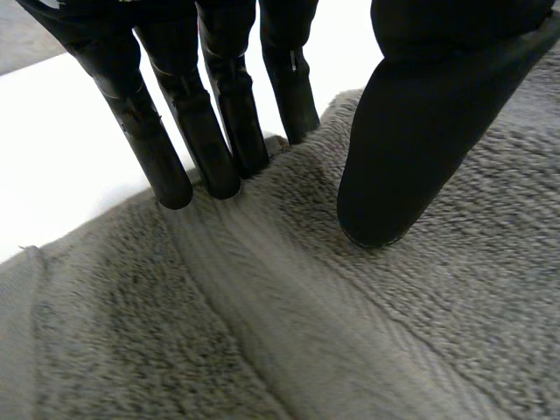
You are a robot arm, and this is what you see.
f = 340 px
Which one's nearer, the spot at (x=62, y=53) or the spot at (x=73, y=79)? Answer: spot at (x=73, y=79)
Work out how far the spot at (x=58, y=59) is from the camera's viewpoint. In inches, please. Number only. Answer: 17.0
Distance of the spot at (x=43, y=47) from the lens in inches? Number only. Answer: 17.2
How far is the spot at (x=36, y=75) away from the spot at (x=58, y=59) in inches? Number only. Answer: 1.9
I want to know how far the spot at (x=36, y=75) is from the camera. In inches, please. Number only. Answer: 15.6
